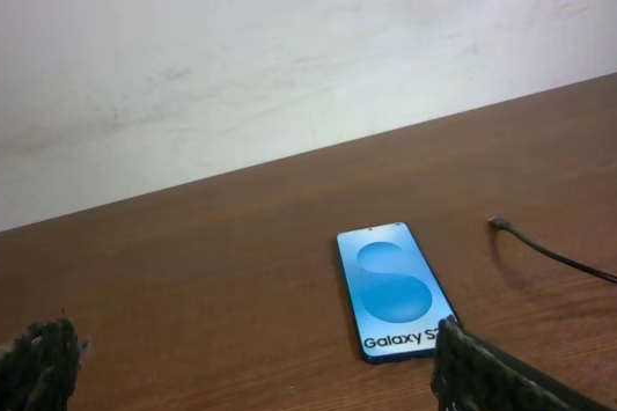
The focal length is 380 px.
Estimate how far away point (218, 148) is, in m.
0.61
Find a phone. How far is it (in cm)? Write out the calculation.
Location: (399, 305)
Edges: (350, 302), (437, 282)
Size in pixels = sqrt((437 - 350)^2 + (302 - 282)^2) = 89 px
True size ≈ 7.5 cm
Depth = focal length * true size / size in pixels = 380 * 7.5 / 89 = 32.0 cm
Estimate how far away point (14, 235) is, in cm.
61.1
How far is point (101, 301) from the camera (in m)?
0.41
